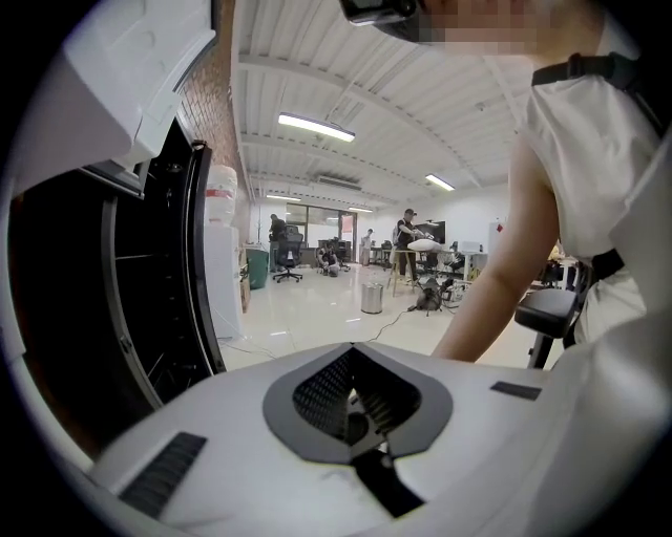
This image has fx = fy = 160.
- If I'm looking through this camera, how far away is the point at 222,304?
(a) 0.99 m
(b) 1.67 m
- (a)
- how far is the point at 257,143 from the small round metal bin at 373,299 in real life
(a) 3.58 m
(b) 1.86 m
(c) 6.88 m
(d) 13.24 m
- (a)
- I'd like the distance from the camera to the small round metal bin at 373,299.
(a) 0.96 m
(b) 1.84 m
- (b)
- which one is more distant the point at 314,338 or the point at 257,143
(a) the point at 257,143
(b) the point at 314,338
- (a)
- Does the camera see the point at 321,231 at a greater distance than the point at 332,115?
(a) Yes
(b) No
- (a)
- Roughly how much farther back than the point at 216,264 is the point at 334,152?
(a) 4.14 m
(b) 14.83 m
(c) 7.84 m
(d) 2.19 m
- (d)
- From the point at 332,115, how far is the point at 314,338?
(a) 1.55 m
(b) 3.16 m
(c) 6.42 m
(d) 0.76 m
- (b)
